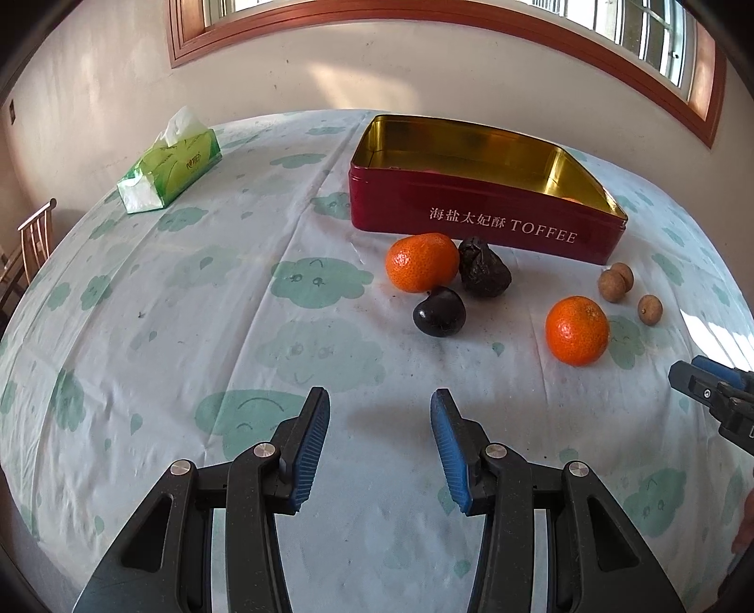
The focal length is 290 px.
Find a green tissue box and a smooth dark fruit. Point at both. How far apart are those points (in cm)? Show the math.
Green tissue box: at (170, 163), depth ≈ 24.2 cm
Smooth dark fruit: at (439, 311), depth ≈ 14.3 cm
Difference across the image ≈ 33.3 cm
Depth difference = 24.2 - 14.3 = 9.9 cm
Distance = sqrt(difference across the image^2 + depth difference^2) = sqrt(33.3^2 + 9.9^2) = 34.7 cm
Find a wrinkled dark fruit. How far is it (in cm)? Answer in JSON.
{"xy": [484, 274], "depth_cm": 15.3}
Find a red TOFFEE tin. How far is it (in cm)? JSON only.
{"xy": [481, 222], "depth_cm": 19.3}
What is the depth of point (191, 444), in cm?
11.5
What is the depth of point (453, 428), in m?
0.087
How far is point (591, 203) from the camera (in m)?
0.220
